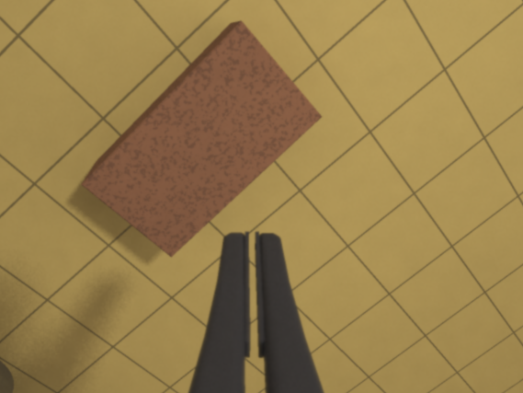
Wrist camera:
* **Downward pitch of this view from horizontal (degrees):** 66
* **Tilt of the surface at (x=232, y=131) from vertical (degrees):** 90
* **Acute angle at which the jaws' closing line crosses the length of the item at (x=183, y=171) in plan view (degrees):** 44
